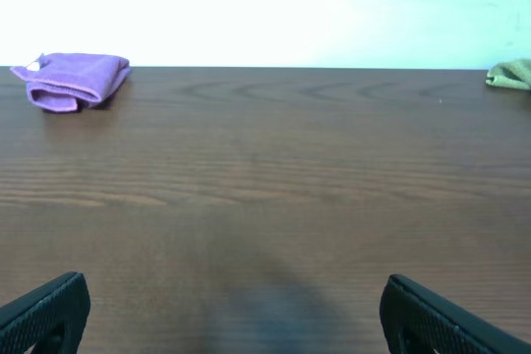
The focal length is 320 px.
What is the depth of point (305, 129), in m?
0.439
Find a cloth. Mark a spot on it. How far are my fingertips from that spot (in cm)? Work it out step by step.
Where the fingertips would meet: at (229, 290), depth ≈ 9.5 cm
Cloth: at (76, 79), depth ≈ 43.9 cm
Ahead = object depth − fingertip depth = 43.9 − 9.5 = 34.4 cm
Right of the fingertips ≈ -21.5 cm
Down from the fingertips ≈ -17.0 cm
Straight-line distance = √(ahead² + right² + down²) = √(34.4² + (-21.5)² + (-17.0)²) = 44.0 cm
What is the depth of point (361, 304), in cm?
24.9
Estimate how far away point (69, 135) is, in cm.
41.1
